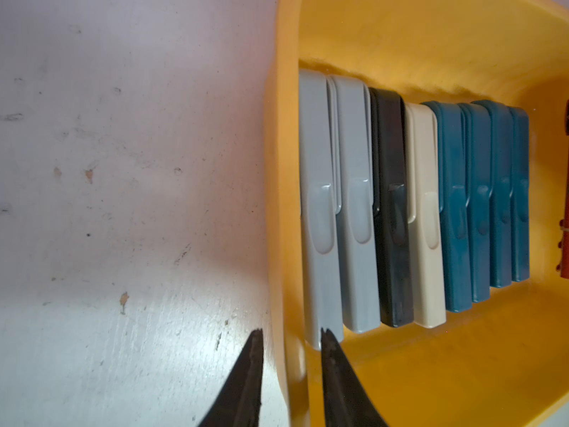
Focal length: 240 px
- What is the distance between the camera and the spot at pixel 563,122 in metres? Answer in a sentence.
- Seen from the camera, the spot at pixel 563,122 lies at a depth of 0.230 m.
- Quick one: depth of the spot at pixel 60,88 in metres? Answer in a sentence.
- The image puts the spot at pixel 60,88 at a depth of 0.111 m.
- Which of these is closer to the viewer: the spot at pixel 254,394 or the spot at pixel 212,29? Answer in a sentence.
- Comparing the spot at pixel 254,394 and the spot at pixel 212,29, the smaller distance from the camera belongs to the spot at pixel 254,394.
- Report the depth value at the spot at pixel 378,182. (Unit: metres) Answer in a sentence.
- The z-distance from the camera to the spot at pixel 378,182 is 0.145 m.
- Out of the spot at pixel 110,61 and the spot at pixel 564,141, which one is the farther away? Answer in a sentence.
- Of the spot at pixel 110,61 and the spot at pixel 564,141, the more remote from the camera is the spot at pixel 564,141.
